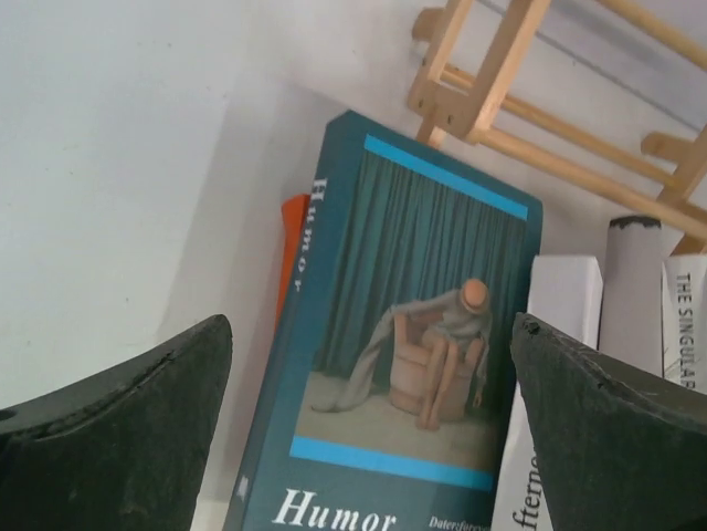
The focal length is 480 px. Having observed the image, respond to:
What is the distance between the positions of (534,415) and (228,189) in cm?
28.7

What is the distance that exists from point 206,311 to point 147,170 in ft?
0.351

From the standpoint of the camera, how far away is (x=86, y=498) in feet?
0.245

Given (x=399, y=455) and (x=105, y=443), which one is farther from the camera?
(x=399, y=455)

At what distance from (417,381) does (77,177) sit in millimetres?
257

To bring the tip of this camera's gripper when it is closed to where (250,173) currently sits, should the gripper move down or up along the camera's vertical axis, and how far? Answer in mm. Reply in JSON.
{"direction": "up", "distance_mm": 89}

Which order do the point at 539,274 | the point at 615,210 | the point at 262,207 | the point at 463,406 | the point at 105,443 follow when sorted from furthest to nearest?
the point at 615,210 → the point at 262,207 → the point at 539,274 → the point at 463,406 → the point at 105,443

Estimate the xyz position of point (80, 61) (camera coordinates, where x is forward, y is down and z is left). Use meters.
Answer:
(0.340, -0.143, 0.191)

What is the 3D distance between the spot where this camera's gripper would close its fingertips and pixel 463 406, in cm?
18.5

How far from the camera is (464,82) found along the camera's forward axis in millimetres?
432

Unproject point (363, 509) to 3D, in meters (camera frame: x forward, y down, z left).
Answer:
(0.266, 0.137, -0.006)

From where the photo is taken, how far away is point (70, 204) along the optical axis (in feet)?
1.021

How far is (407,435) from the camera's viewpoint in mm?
285

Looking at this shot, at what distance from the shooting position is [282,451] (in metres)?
0.254

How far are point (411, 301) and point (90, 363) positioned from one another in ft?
0.654

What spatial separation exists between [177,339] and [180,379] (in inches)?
0.61

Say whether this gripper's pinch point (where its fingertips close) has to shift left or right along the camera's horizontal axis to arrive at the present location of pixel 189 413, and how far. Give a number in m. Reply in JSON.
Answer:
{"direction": "left", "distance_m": 0.045}

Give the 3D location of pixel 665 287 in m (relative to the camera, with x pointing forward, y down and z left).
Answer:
(0.414, 0.020, -0.283)

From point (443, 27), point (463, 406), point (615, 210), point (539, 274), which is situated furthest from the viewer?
point (615, 210)

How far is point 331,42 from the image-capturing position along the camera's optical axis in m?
0.434

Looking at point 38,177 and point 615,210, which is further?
point 615,210

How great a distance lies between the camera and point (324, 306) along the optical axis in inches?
11.08

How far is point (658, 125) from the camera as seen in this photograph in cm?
62.1

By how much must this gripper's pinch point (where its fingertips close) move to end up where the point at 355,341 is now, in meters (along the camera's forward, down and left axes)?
(0.135, 0.027, 0.004)

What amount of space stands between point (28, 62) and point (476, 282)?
33.8 cm

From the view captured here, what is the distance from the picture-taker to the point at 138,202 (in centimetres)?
32.8

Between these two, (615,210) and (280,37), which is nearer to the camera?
(280,37)
